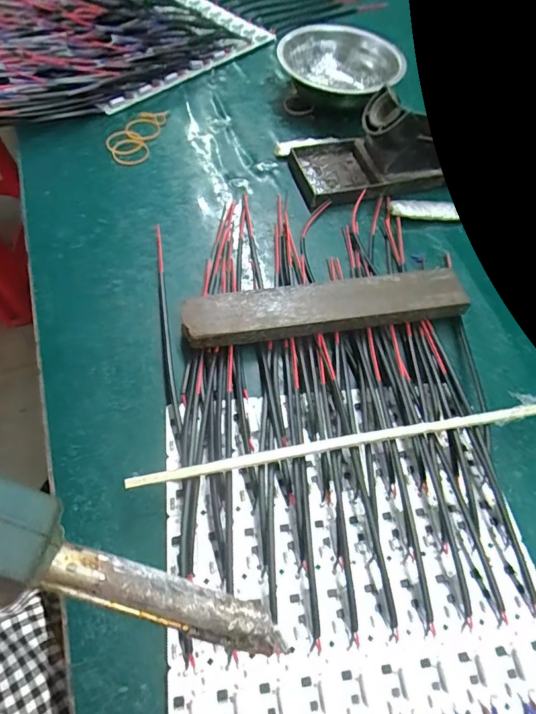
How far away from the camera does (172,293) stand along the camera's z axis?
336 mm

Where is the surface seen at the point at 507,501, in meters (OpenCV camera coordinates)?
(0.144, 0.086, 0.274)

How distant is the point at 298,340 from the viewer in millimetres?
318

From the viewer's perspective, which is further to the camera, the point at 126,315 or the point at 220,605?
the point at 126,315

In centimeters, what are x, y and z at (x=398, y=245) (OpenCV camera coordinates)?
(10.7, -9.2, 37.6)

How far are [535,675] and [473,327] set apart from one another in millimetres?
211

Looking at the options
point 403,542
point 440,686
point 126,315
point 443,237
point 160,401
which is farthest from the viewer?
point 443,237

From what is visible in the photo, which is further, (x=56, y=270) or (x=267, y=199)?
(x=267, y=199)

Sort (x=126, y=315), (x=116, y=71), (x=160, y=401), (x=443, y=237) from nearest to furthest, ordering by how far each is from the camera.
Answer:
1. (x=160, y=401)
2. (x=126, y=315)
3. (x=443, y=237)
4. (x=116, y=71)

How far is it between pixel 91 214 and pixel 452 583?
14.36 inches

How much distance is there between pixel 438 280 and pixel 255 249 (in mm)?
142

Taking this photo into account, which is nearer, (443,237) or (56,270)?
(56,270)

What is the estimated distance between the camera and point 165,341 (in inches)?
12.35

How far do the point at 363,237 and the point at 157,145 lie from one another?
214 mm

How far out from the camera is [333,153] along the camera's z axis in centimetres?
42.7

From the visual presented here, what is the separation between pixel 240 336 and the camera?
11.97 inches

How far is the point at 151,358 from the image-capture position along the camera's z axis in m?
0.31

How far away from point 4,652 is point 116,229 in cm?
30.3

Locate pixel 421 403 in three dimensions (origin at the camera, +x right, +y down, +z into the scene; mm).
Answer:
(100, 30, 296)

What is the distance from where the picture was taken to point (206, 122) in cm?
44.5

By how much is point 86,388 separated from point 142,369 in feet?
0.12

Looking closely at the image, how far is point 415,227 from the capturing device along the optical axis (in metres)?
0.39

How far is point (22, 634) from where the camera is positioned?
280mm
